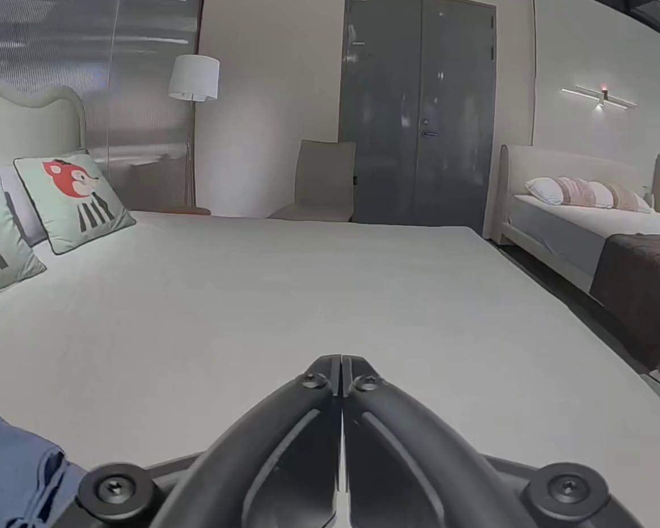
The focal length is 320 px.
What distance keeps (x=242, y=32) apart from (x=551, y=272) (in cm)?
329.0

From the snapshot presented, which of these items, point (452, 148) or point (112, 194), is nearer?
point (112, 194)

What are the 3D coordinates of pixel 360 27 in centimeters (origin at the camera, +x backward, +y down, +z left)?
(-229.6, -205.5, -24.6)

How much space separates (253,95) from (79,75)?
158.8 cm

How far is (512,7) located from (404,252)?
3.024m

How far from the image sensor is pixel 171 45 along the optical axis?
79.78 inches

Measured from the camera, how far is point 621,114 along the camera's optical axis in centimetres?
228.5

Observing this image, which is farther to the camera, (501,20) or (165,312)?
(501,20)

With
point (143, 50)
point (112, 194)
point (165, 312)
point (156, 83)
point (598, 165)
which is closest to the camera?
point (165, 312)

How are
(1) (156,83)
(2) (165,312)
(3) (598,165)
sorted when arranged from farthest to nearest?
(3) (598,165) > (1) (156,83) > (2) (165,312)

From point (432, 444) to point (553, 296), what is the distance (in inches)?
33.13

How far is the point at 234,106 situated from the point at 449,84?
195.4 centimetres

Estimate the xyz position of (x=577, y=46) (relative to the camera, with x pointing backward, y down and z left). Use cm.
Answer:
(-210.0, -213.7, -254.7)

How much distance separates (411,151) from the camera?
268.4 cm

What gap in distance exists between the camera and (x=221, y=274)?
0.808m

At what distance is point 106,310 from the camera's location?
1.933 feet

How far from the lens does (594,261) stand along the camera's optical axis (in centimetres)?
142.2

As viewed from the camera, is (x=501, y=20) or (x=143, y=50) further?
(x=501, y=20)

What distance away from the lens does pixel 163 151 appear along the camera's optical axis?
2264mm

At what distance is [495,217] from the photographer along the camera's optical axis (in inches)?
110.06

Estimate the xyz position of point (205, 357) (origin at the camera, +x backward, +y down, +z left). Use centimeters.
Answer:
(-50.1, 15.7, 20.6)

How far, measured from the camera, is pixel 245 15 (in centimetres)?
228.0

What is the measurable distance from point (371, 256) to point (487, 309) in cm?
40.4
